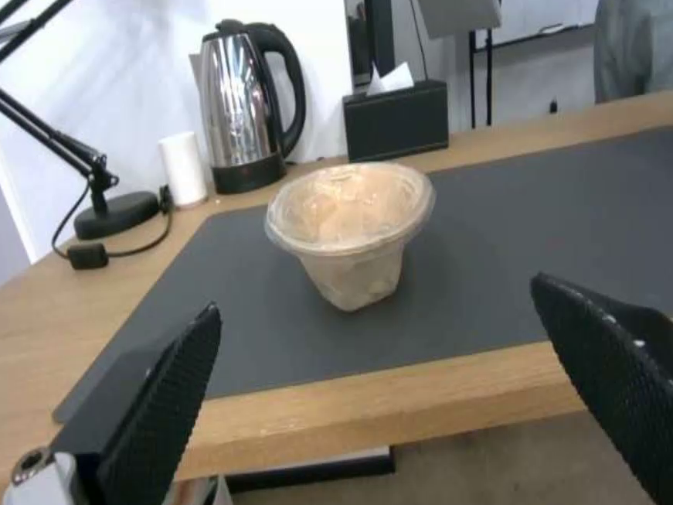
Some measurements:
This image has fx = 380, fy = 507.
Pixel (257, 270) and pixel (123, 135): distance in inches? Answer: 24.6 inches
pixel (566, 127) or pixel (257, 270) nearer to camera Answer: pixel (257, 270)
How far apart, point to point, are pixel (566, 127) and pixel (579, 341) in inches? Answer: 29.0 inches
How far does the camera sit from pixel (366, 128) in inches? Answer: 28.6 inches
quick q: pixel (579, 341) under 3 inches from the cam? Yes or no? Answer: no
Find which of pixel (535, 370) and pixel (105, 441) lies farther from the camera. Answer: pixel (535, 370)
